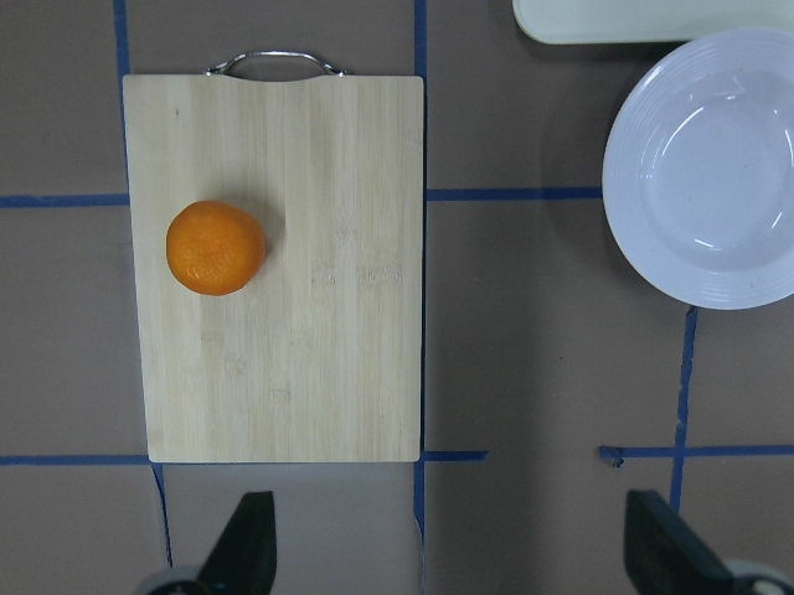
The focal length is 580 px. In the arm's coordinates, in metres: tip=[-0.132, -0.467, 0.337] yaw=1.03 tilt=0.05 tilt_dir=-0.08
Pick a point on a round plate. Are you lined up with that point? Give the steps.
Round plate: pixel (699, 160)
Going straight down, the gripper lands at: (408, 304)
Error right in the picture ≈ 0.247 m
Error up in the picture ≈ 0.118 m
Picture right, in the arm's axes = (cos(yaw), sin(yaw)) = (cos(1.03), sin(1.03)) = (0.515, 0.857)
Picture up, in the arm's axes = (-sin(yaw), cos(yaw)) = (-0.857, 0.515)
Move = error right × picture right + error up × picture up = 0.247 × (0.515, 0.857) + 0.118 × (-0.857, 0.515) = (0.026, 0.272) m
Target = tip + move = (-0.132, -0.467) + (0.026, 0.272) = (-0.106, -0.195) m
Length of the move = √(0.026² + 0.272²) = 0.273 m
Lined up (within 0.02 m)? 0.273 ≥ 0.02, so no
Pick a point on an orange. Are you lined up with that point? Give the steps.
Orange: pixel (216, 247)
Going straight down, the gripper lands at: (408, 304)
Error right in the picture ≈ -0.140 m
Error up in the picture ≈ 0.056 m
Picture right, in the arm's axes = (cos(yaw), sin(yaw)) = (cos(1.03), sin(1.03)) = (0.515, 0.857)
Picture up, in the arm's axes = (-sin(yaw), cos(yaw)) = (-0.857, 0.515)
Move = error right × picture right + error up × picture up = -0.140 × (0.515, 0.857) + 0.056 × (-0.857, 0.515) = (-0.120, -0.091) m
Target = tip + move = (-0.132, -0.467) + (-0.120, -0.091) = (-0.252, -0.558) m
Length of the move = √((-0.120)² + (-0.091)²) = 0.151 m
Lined up (within 0.02 m)? 0.151 ≥ 0.02, so no
